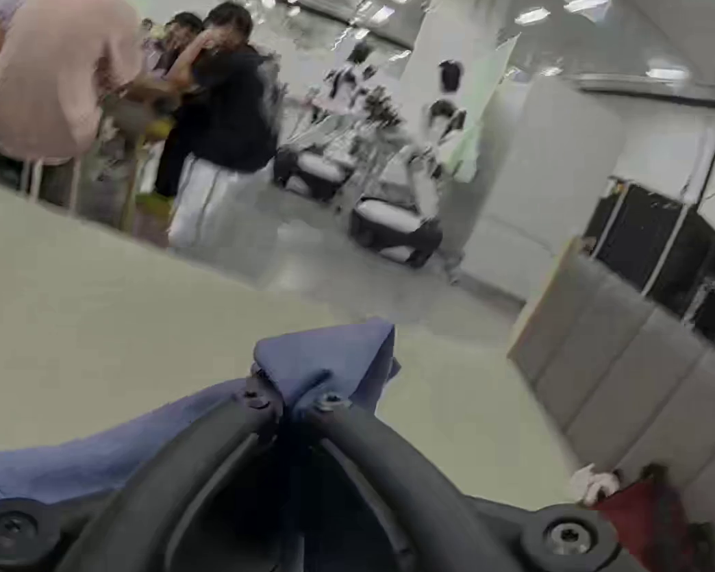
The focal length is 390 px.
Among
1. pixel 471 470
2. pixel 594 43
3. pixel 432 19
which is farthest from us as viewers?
pixel 594 43

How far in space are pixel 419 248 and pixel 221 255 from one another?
1.511 m

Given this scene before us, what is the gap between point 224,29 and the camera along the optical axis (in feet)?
4.604

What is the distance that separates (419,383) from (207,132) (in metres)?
1.469

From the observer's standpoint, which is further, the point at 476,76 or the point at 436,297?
the point at 476,76

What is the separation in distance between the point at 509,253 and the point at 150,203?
269.5 centimetres

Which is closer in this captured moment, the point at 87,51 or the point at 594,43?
the point at 87,51

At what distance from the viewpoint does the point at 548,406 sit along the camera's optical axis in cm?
88.6

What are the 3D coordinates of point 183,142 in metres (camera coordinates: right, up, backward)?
(-0.872, 0.704, -1.719)

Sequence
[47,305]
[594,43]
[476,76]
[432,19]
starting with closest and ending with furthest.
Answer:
[47,305]
[476,76]
[432,19]
[594,43]

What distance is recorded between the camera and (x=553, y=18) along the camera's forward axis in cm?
573.8

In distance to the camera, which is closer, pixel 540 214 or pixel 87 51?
pixel 87 51

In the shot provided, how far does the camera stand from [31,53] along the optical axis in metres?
0.734

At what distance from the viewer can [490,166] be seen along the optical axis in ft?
9.967

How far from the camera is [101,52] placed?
0.892 meters

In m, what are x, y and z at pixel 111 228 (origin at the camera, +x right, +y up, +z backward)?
(-1.239, 0.248, -1.690)

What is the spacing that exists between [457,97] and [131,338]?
276.3cm

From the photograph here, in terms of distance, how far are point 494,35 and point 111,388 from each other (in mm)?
6209

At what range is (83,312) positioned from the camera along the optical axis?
54.6 centimetres

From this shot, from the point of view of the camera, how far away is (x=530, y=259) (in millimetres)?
3130

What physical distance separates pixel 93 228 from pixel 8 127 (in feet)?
2.011

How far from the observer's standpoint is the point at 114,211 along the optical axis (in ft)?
6.040

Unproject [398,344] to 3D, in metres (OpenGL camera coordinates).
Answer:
(0.100, -0.140, -0.936)
